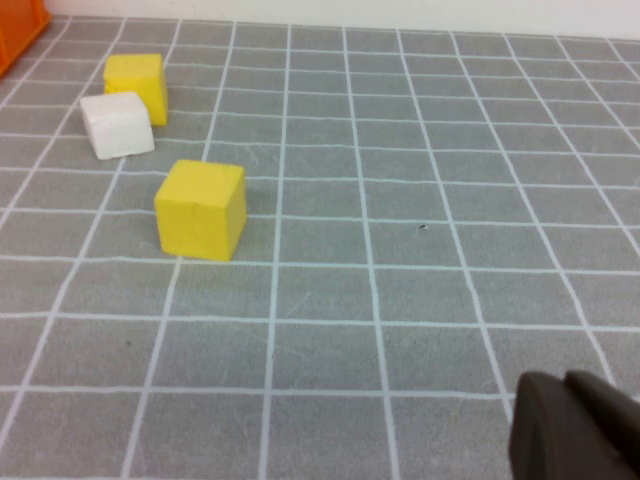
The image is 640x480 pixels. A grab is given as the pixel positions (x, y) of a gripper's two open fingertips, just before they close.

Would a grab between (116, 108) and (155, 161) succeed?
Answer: No

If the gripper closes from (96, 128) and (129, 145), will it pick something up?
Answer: No

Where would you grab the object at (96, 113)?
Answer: [[70, 142], [164, 128]]

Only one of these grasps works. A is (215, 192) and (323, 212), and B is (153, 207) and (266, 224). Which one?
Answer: B

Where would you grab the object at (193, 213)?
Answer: [[150, 217], [260, 232]]

